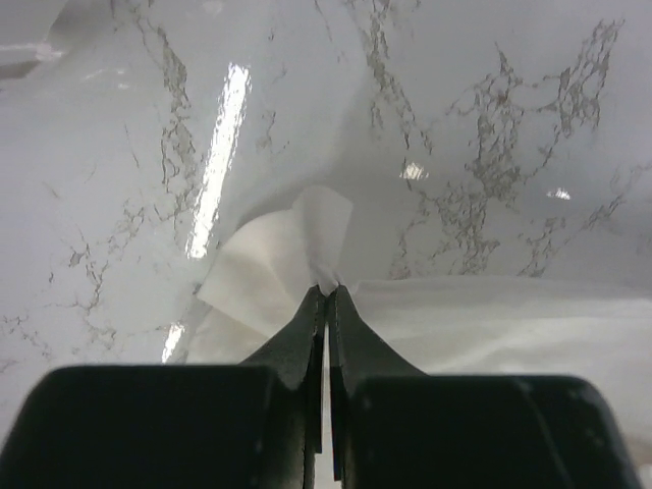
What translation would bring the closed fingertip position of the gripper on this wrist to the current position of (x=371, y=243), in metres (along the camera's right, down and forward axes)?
(0.024, -0.020, 0.075)

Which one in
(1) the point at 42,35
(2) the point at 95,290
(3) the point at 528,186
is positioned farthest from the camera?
(2) the point at 95,290

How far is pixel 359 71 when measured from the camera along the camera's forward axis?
0.607 ft

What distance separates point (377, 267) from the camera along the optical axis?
0.231 meters

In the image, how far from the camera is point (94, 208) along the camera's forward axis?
212 millimetres

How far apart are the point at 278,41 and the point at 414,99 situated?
68 mm

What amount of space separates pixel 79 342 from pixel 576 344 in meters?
0.318

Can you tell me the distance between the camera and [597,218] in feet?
0.723

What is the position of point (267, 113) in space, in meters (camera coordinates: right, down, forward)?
(-0.031, -0.064, 0.193)

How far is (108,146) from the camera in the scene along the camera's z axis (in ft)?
0.649

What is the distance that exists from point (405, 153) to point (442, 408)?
18.3 centimetres

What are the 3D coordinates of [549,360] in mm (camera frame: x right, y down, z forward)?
(142, 74, 258)

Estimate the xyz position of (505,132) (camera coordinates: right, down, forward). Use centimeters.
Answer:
(8.7, -5.7, 19.9)

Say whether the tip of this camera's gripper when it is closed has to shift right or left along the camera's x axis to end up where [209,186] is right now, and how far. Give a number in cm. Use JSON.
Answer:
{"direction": "left", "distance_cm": 6.2}

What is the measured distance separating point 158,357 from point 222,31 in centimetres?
19.8

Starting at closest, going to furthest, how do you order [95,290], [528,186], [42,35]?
1. [42,35]
2. [528,186]
3. [95,290]

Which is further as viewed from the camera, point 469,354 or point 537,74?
point 469,354

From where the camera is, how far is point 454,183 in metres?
0.210

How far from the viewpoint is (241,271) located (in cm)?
22.9

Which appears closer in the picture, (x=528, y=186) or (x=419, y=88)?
(x=419, y=88)

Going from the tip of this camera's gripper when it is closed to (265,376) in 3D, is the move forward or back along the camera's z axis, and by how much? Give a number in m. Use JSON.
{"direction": "back", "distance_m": 0.115}

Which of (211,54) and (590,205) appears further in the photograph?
(590,205)

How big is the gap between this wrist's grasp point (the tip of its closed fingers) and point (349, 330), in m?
0.051

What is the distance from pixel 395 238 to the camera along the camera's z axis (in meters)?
0.224

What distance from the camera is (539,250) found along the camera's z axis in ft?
0.750

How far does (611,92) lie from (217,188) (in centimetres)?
20.1

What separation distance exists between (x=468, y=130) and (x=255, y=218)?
4.67 inches
